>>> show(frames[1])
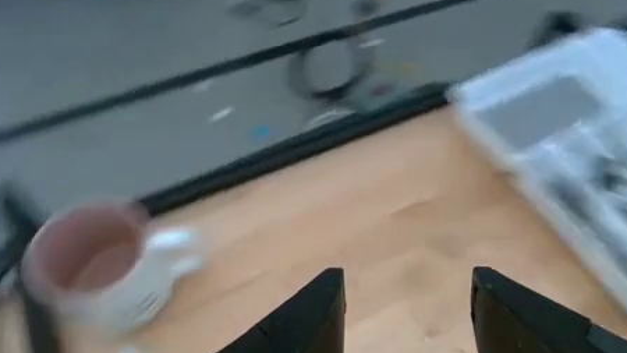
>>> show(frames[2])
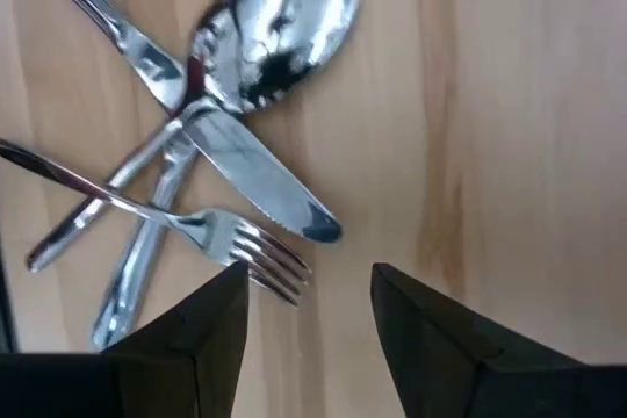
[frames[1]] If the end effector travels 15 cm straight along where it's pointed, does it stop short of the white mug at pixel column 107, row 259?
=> Yes
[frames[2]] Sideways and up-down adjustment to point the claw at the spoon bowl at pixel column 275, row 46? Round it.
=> Left 1 cm; up 6 cm
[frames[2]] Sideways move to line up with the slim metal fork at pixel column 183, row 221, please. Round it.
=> Left 5 cm
